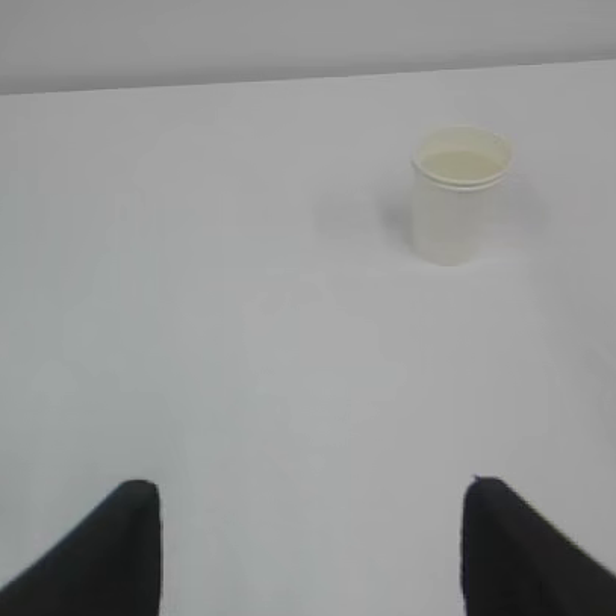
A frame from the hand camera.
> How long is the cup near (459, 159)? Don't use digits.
four inches
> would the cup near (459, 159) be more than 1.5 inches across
yes
